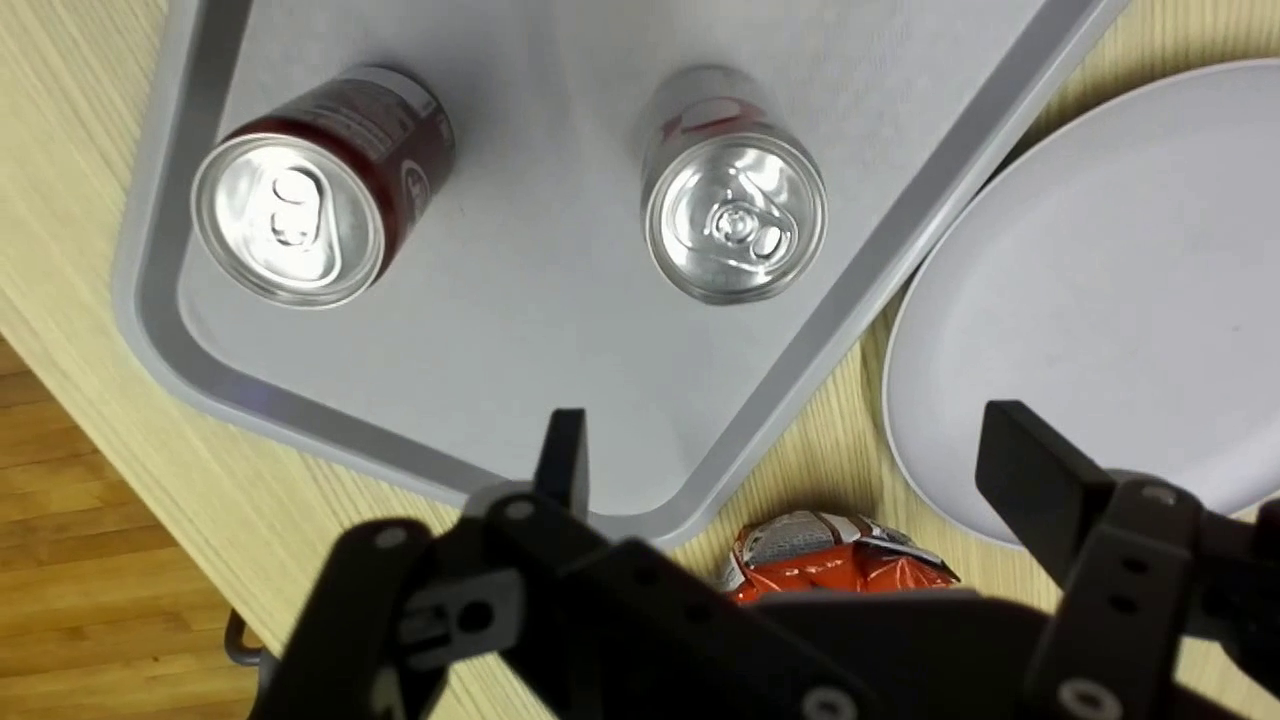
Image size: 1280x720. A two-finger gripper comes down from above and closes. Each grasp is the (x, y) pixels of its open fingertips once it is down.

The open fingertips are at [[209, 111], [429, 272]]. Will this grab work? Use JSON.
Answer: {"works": true}

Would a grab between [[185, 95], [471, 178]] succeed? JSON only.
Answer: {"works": true}

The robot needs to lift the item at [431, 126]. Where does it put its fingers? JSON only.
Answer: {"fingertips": [[227, 93], [416, 276]]}

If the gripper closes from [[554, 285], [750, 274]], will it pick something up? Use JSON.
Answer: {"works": false, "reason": "finger_hits_object"}

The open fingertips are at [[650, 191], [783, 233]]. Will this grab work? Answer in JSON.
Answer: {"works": false, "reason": "too_narrow"}

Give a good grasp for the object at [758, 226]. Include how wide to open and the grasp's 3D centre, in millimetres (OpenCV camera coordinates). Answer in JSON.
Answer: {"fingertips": [[617, 231], [838, 148]], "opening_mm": 76, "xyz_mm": [26, -53, 240]}

